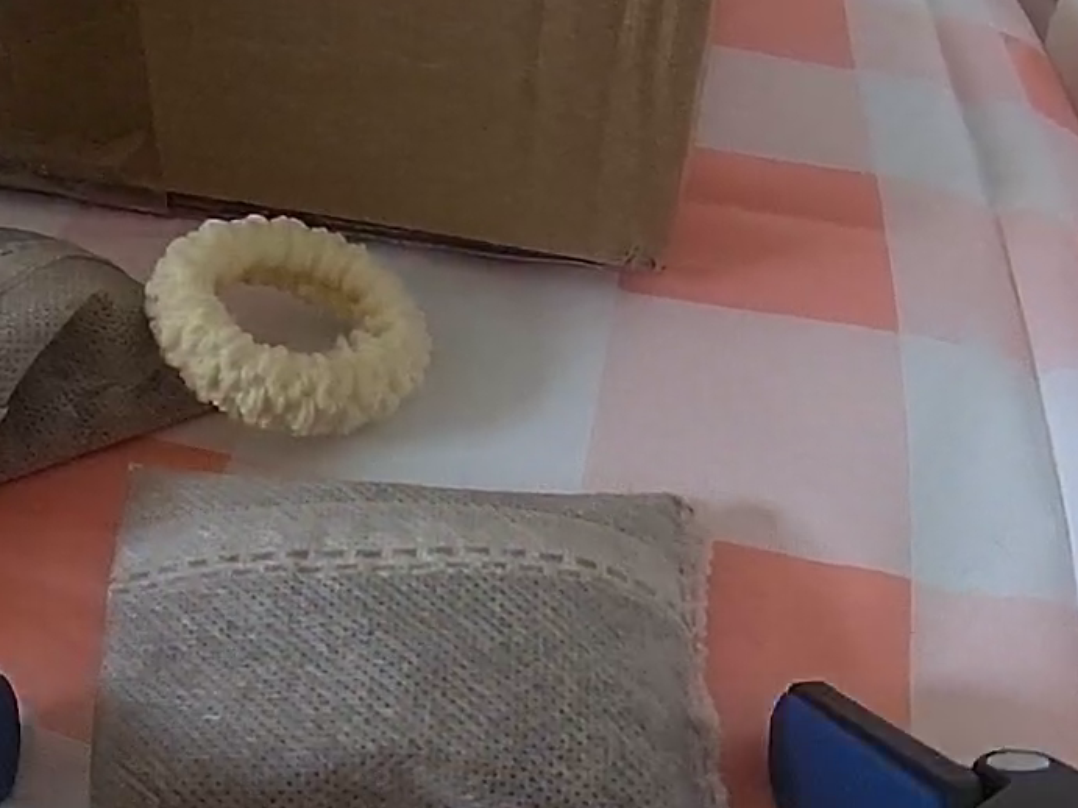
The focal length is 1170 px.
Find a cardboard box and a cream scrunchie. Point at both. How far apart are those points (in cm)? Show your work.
Cardboard box: pixel (440, 27), depth: about 18.4 cm
Cream scrunchie: pixel (267, 386), depth: about 17.4 cm
Difference across the image: about 6.5 cm
Depth difference = 18.4 - 17.4 = 1.0 cm
Straight-line distance = sqrt(difference across the image^2 + depth difference^2) = sqrt(6.5^2 + 1.0^2) = 6.6 cm
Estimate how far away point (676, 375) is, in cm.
19.9
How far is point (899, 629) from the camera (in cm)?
16.1
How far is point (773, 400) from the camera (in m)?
0.195
